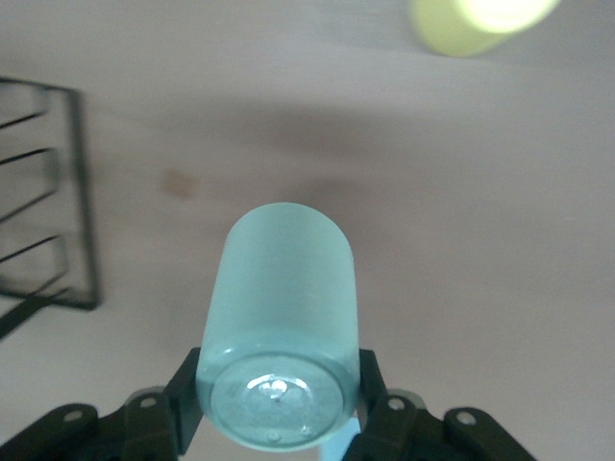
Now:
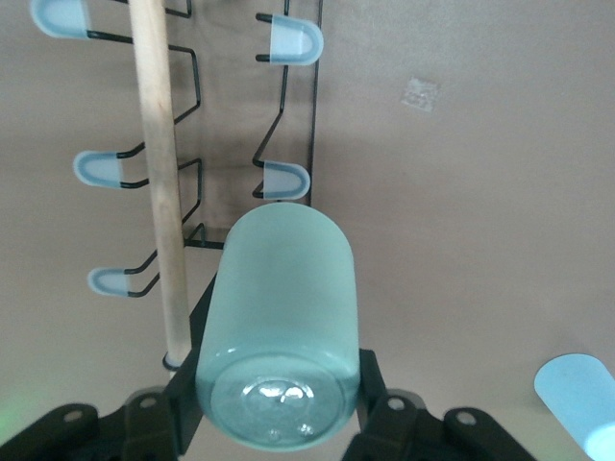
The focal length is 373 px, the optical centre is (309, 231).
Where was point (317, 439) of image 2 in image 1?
moved
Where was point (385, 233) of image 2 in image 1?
[167, 300]
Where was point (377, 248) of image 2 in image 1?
[161, 311]
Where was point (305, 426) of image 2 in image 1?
moved
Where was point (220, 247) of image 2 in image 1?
[19, 297]
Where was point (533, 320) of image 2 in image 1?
hidden
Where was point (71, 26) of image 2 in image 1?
out of view
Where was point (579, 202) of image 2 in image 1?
hidden
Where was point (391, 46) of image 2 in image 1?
[147, 143]
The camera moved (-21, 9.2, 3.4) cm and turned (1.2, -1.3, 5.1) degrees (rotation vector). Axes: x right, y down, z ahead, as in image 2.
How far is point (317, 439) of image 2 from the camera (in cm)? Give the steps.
Same point in image 1: it moved, so can't triangulate
Estimated depth ≈ 13.2 cm
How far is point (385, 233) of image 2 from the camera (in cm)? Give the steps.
Same point in image 1: (167, 300)
Lens distortion: small
Corrected for the turn = (167, 300) rotated by (-1.2, 1.3, -5.1) degrees = (183, 319)
Parallax in x = 183 − 385 = -202 px
Pixels from centre = 183 − 309 = -126 px
Depth = (focal length × move right − pixels from centre × move ahead) ÷ parallax = (373 × (-21) − (-126) × 3.4) ÷ (-202) = (-7833 − (-428.4)) ÷ (-202) = -7404.6 ÷ (-202) = 36.7 cm
